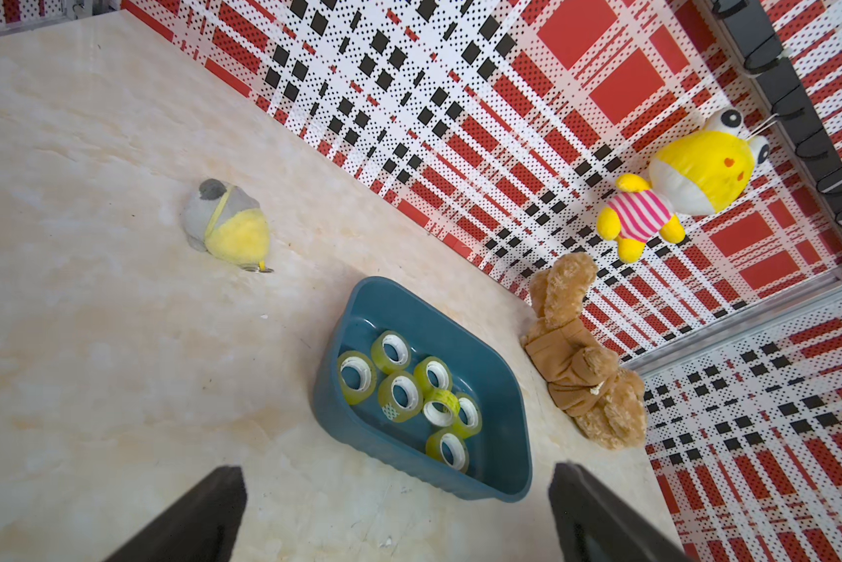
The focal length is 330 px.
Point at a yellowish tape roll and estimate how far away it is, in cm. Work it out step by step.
Location: (442, 438)
Edges: (429, 437), (469, 457)
Size in the image = √((469 − 429)² + (457 − 437)²) = 45 px
Real size ≈ 5.2 cm
Distance = focal length × real size / size in the image = 330 × 5.2 / 45 = 38.1 cm
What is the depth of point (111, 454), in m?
0.214
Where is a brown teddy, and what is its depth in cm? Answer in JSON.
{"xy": [597, 390], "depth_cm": 51.2}
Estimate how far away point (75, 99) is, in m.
0.330
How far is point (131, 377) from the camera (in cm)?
24.1
